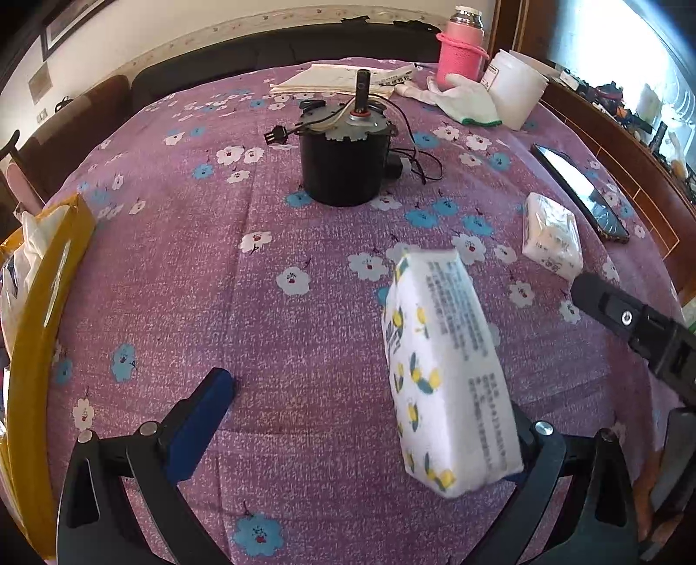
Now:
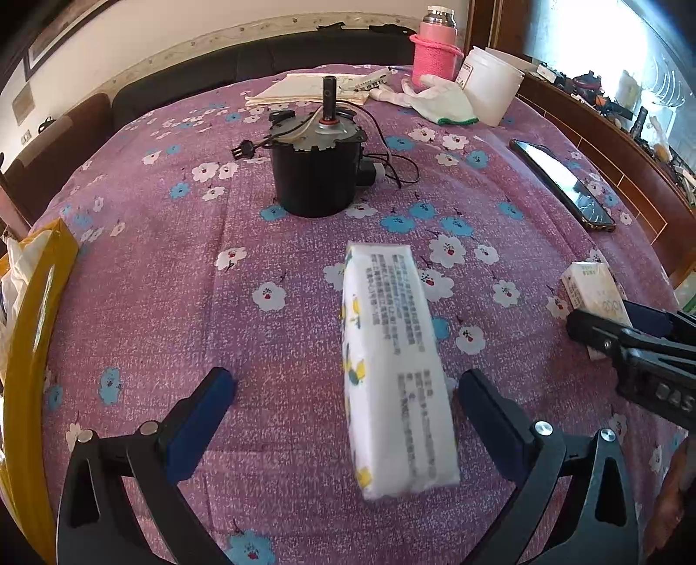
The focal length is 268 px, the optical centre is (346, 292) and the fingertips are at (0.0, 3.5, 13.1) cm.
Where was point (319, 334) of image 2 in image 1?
[342, 321]
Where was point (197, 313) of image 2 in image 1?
[219, 293]
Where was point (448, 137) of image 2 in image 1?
[472, 137]
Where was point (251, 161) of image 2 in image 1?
[277, 148]
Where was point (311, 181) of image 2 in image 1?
[340, 171]
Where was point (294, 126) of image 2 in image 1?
[326, 116]
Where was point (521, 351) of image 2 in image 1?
[533, 351]
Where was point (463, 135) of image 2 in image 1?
[486, 136]
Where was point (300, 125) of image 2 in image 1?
[331, 115]
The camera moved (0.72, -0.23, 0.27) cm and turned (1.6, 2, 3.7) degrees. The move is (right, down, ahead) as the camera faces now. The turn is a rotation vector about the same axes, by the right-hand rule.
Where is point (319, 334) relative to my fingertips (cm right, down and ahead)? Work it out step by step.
In image 1: (342, 321)
Lens distortion: small
With the camera's turn undone = (342, 321) rotated by (-1.6, -2, -3.7) degrees = (335, 329)
Parallax in x = 335 - 319 = 16 px
Pixels from centre = 335 - 346 = -11 px
Depth = (focal length * move right - pixels from centre * move ahead) / parallax = (268 * 0.72 - (-11) * 0.27) / 16 = (192.96 - (-2.97)) / 16 = 195.93 / 16 = 12.2 cm
Right of the camera = (x - centre x) * depth / focal length = (319 - 346) * 12.2 / 268 = -1.2 cm
Down from the camera = (y - centre y) * depth / focal length = (334 - 292) * 12.2 / 268 = 1.9 cm
Offset = (right, down, depth) - fingertips = (-1.2, 1.9, 12.2) - (0.0, 3.5, 13.1) = (-1.2, -1.6, -0.9) cm
Would the fingertips close on that exact spot? maybe
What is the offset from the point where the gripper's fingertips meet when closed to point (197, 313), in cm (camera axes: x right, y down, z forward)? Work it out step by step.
In image 1: (219, 293)
Lens distortion: too large to triangulate
Depth: about 12.9 cm
Right of the camera: about -8.1 cm
Down from the camera: about 1.1 cm
Offset = (right, down, depth) - fingertips = (-8.1, 1.1, 12.9) - (0.0, 3.5, 13.1) = (-8.1, -2.4, -0.2) cm
Would the fingertips close on that exact spot? no
